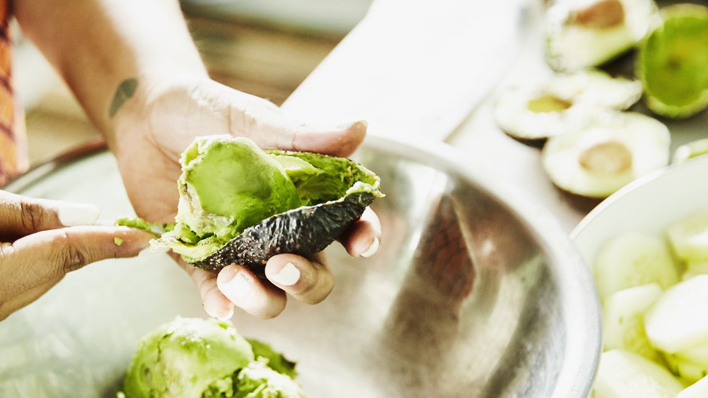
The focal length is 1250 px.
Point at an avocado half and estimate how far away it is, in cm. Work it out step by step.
Pixel: (261, 203)
Edges: (180, 212), (382, 193)
Apparent span = sqrt((382 - 180)^2 + (212 - 193)^2) = 203 px
Physical span: about 8.8 cm
Distance = focal length * physical span / apparent span = 1250 * 8.8 / 203 = 54.2 cm
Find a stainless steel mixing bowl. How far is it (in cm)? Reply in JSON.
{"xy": [364, 354], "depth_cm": 67.1}
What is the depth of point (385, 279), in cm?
66.8
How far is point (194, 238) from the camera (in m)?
0.555
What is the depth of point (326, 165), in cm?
57.7
